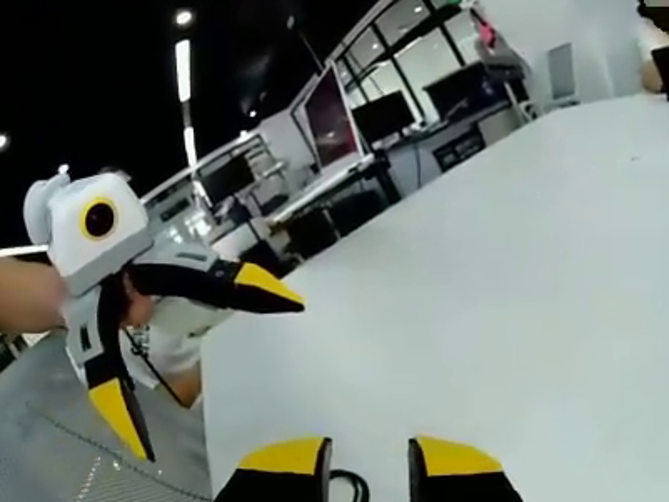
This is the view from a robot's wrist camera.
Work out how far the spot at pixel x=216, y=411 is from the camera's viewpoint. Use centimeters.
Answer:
32.6 centimeters
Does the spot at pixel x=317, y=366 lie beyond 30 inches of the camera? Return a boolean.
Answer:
False
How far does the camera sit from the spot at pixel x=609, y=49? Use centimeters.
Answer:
132.4 centimeters
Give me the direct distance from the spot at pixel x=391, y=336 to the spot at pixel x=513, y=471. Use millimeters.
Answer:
177 millimeters
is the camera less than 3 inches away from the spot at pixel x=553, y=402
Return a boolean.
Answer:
False
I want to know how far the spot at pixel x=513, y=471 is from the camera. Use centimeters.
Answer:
12.7 centimeters
